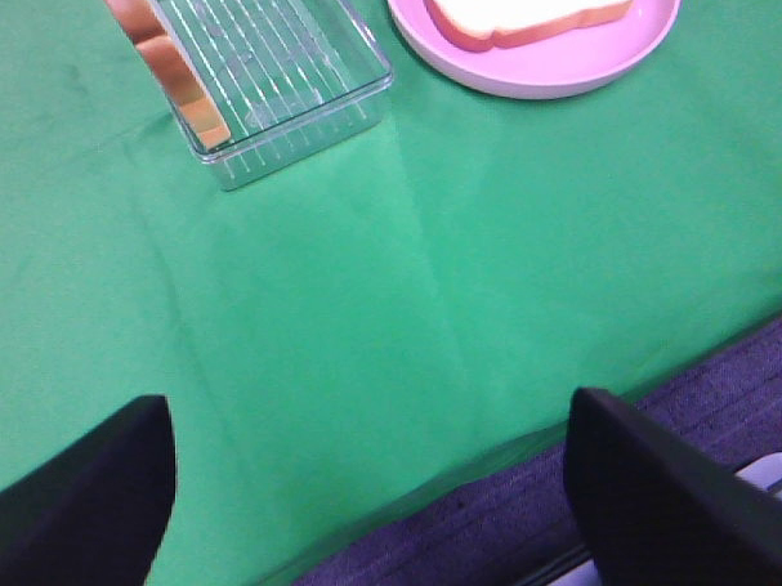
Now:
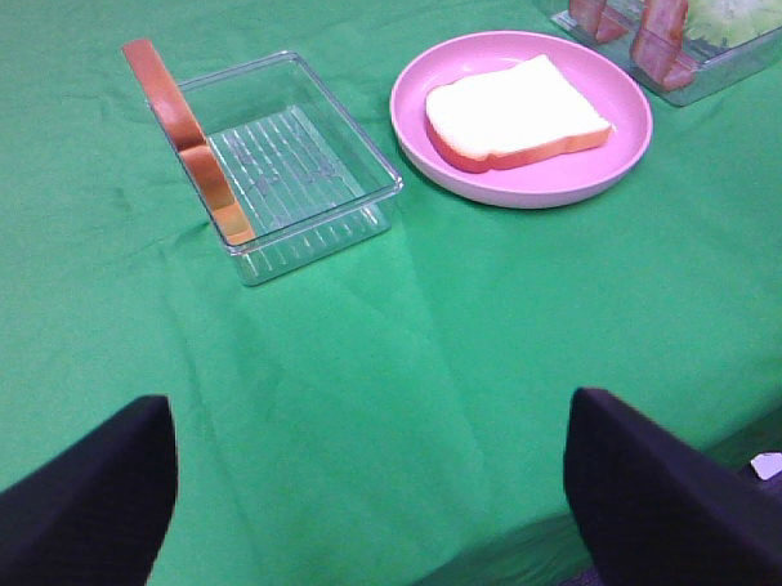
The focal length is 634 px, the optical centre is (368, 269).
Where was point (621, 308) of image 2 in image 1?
[623, 216]
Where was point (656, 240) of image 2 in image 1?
[668, 136]
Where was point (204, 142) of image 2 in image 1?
[162, 30]
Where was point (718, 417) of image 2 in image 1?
[710, 335]
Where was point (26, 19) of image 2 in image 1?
out of view
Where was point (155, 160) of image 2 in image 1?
[111, 30]
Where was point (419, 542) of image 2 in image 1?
[404, 462]
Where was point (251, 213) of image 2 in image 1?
[224, 101]
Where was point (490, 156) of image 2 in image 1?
[494, 34]
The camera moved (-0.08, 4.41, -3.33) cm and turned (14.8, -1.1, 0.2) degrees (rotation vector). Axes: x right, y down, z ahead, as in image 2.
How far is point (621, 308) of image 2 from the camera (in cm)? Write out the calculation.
Same point in image 1: (623, 216)
Lens distortion: small
Without the rotation = (623, 216) rotated by (-14.8, 1.1, -0.2) degrees = (641, 380)
Shift in y = 380 − 308 = 72 px
Pixels from centre = 380 − 269 = 111 px
Depth = (focal length × move down − pixels from centre × move ahead) ÷ shift = (634 × 4.41 − 111 × (-3.33)) ÷ 72 = (2795.94 − (-369.63)) ÷ 72 = 3165.57 ÷ 72 = 44.0 cm
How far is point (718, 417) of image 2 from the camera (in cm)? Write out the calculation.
Same point in image 1: (710, 335)
Lens distortion: small
Without the rotation = (710, 335) rotated by (-14.8, 1.1, -0.2) degrees = (749, 510)
Shift in y = 510 − 417 = 93 px
Pixels from centre = 510 − 269 = 241 px
Depth = (focal length × move down − pixels from centre × move ahead) ÷ shift = (634 × 4.41 − 241 × (-3.33)) ÷ 93 = (2795.94 − (-802.53)) ÷ 93 = 3598.47 ÷ 93 = 38.7 cm
